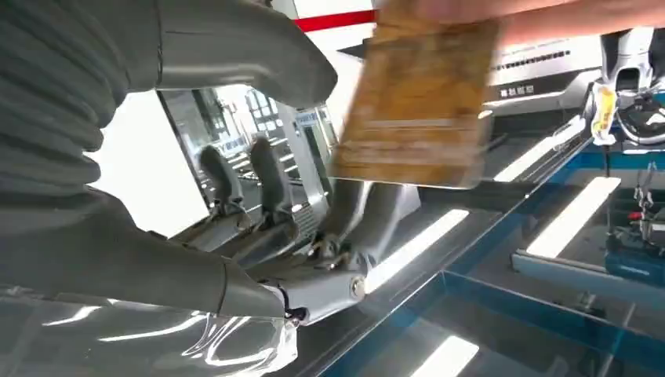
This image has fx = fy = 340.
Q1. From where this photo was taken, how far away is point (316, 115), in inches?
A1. 139.1 inches.

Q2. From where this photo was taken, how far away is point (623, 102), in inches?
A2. 63.5 inches.

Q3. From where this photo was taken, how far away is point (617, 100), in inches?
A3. 62.7 inches.

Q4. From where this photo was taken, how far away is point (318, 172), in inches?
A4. 160.2 inches.

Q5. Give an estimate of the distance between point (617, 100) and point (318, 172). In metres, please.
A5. 2.910 metres.

